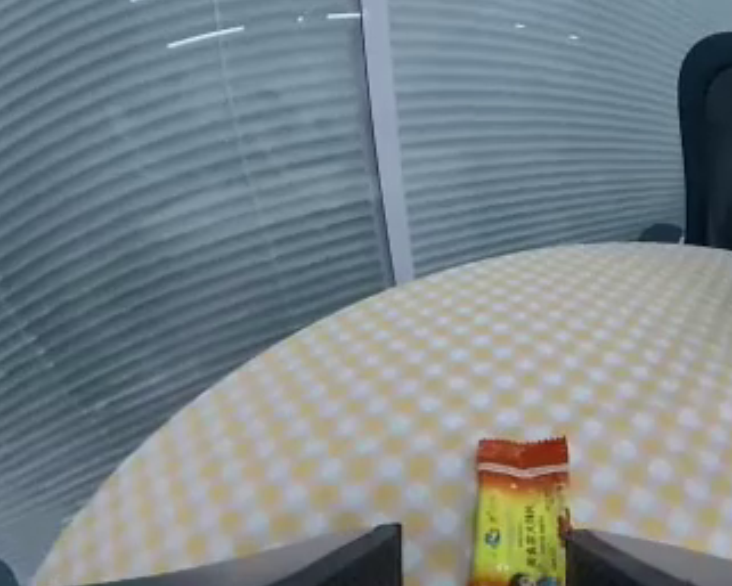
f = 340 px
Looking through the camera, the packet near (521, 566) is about 89 millimeters away.
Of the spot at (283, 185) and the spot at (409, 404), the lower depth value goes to the spot at (409, 404).
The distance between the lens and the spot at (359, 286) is 535 millimeters.
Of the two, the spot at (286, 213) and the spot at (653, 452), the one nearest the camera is the spot at (653, 452).
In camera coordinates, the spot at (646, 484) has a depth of 102 millimeters.
